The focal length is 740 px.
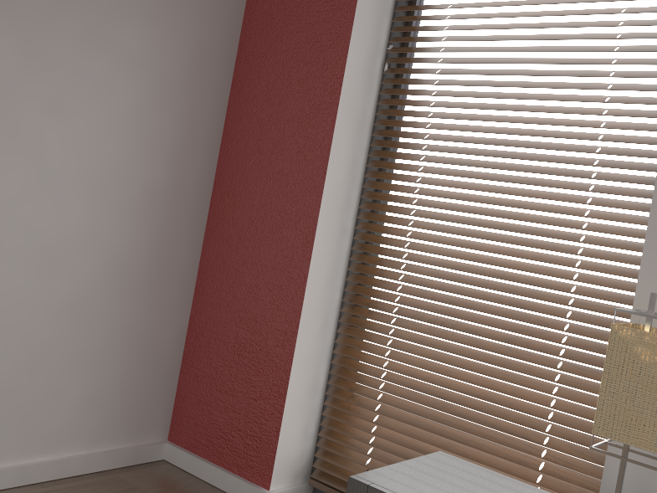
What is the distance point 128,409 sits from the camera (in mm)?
2521

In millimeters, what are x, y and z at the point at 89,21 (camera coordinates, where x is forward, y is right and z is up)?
(2157, -706, 666)

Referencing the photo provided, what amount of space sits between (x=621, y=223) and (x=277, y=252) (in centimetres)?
105

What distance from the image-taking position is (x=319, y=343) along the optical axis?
2.47 metres

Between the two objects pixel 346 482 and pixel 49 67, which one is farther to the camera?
pixel 346 482

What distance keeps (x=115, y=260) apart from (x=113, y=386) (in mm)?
424

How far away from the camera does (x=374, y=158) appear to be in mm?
2501

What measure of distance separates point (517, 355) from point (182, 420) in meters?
1.22

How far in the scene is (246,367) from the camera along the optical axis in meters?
2.49

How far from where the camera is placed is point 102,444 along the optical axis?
246cm

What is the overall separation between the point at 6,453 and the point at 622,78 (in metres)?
2.07

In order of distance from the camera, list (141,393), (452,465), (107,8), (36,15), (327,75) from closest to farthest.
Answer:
(452,465) → (36,15) → (107,8) → (327,75) → (141,393)

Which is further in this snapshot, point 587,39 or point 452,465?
point 587,39

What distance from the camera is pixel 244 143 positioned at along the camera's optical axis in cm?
258

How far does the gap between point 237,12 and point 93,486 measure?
1656 millimetres

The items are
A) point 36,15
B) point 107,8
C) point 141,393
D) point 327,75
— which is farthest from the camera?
point 141,393

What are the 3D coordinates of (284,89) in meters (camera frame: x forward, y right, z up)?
(2.49, -0.15, 0.53)

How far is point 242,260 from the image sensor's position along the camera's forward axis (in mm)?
2541

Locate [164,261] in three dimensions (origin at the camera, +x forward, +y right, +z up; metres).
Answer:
(2.54, -0.56, -0.05)

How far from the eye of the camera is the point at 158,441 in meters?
2.65

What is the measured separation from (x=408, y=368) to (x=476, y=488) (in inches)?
27.9

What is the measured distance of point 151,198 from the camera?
8.03 feet
